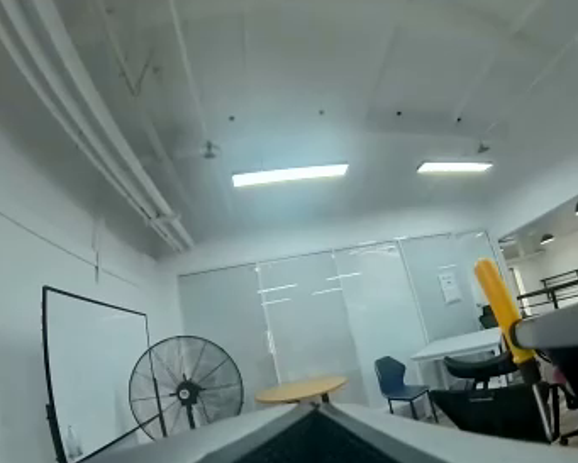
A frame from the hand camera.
The surface at (217, 326) appears at a camera distance of 2.97 m.
The surface at (248, 280) has a depth from the camera of 3.23 m.
Measured from the camera, the surface at (522, 301) sits behind the surface at (405, 185) by 1.08 m.
The distance from the camera to the surface at (122, 401) is 1.30 m.
